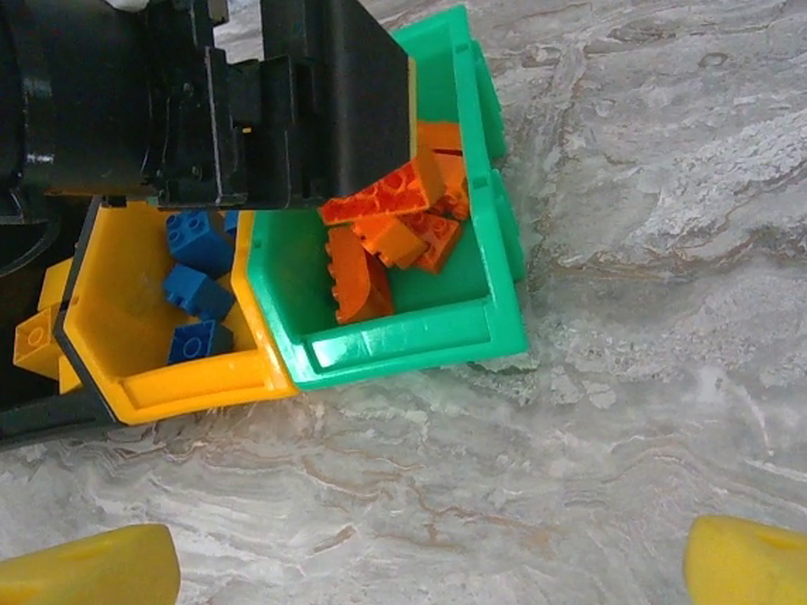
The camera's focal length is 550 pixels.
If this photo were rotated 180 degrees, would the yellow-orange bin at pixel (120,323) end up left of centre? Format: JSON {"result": "no"}
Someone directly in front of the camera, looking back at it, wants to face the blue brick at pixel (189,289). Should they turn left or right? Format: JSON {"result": "right"}
